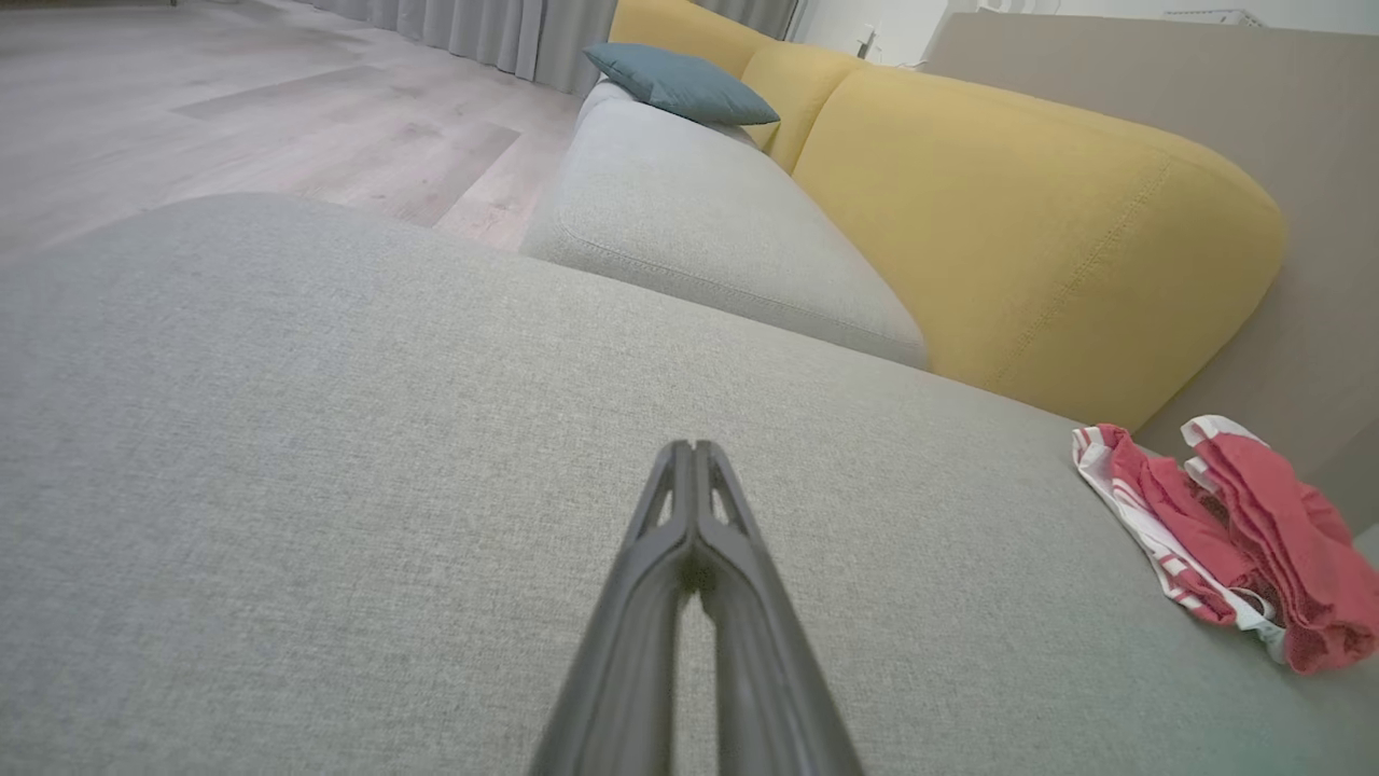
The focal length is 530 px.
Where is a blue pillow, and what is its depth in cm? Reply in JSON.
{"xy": [682, 84], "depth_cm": 150.6}
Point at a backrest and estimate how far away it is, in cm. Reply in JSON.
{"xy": [1070, 238], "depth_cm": 62.0}
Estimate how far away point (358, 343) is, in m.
0.26
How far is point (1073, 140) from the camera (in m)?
0.67
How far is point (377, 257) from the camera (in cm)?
34.3
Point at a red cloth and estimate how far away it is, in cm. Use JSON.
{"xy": [1262, 492], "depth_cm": 33.7}
